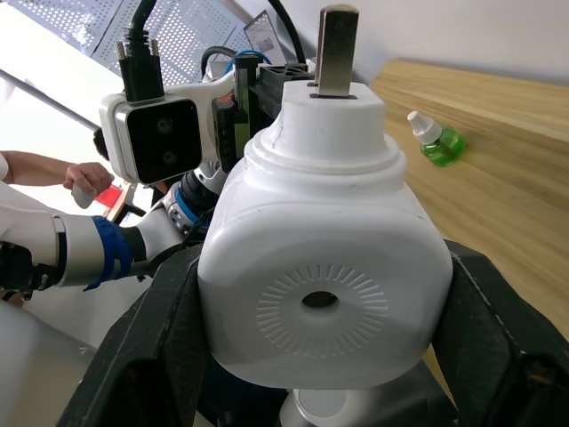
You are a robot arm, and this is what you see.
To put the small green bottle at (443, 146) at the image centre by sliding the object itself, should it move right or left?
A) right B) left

B

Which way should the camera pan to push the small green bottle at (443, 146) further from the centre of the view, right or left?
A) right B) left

B

